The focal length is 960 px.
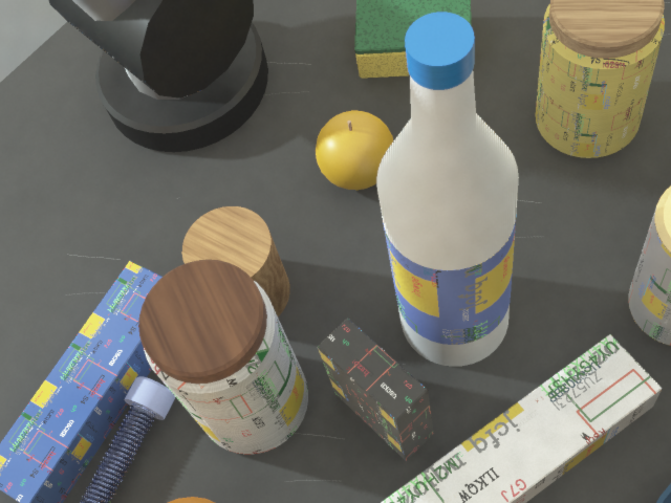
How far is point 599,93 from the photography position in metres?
0.65

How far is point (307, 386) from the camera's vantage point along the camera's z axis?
0.67 meters

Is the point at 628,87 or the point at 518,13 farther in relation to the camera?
the point at 518,13

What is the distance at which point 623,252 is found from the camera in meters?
0.69

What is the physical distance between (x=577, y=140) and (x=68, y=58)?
1.463 ft

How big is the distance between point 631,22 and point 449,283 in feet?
0.72

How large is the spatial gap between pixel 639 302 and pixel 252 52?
35.8 cm

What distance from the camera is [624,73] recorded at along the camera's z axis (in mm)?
633

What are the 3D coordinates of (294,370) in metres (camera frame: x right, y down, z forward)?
(-0.026, 0.076, 0.609)

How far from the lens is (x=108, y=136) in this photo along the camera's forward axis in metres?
0.80

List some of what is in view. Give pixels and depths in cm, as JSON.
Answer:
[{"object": "jar", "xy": [224, 355], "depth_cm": 52.5}, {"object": "bottle", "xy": [449, 203], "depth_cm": 48.6}, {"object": "box", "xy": [377, 389], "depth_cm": 57.0}]

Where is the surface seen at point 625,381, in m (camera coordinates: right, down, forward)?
(0.182, 0.082, 0.607)

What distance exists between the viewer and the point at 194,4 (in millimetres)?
670

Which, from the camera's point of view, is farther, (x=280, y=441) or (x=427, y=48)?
(x=280, y=441)

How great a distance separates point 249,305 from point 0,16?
1.50 metres

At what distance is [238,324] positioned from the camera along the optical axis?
1.749 feet

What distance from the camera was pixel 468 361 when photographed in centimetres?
65.7

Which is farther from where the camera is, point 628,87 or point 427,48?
point 628,87
